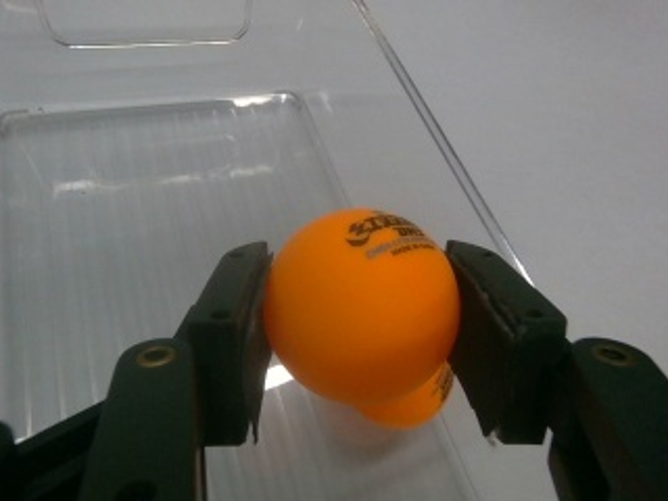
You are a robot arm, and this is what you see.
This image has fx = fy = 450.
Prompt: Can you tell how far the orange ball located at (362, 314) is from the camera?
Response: 73 millimetres.

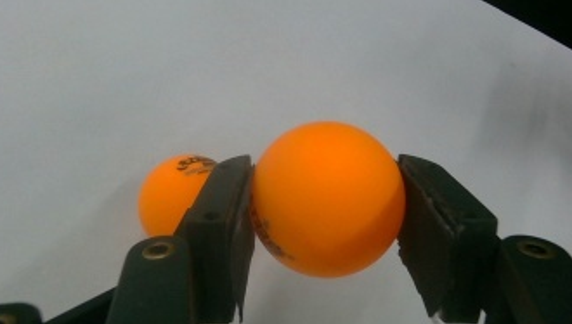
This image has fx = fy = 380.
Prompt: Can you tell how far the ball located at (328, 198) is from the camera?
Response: 71 millimetres.

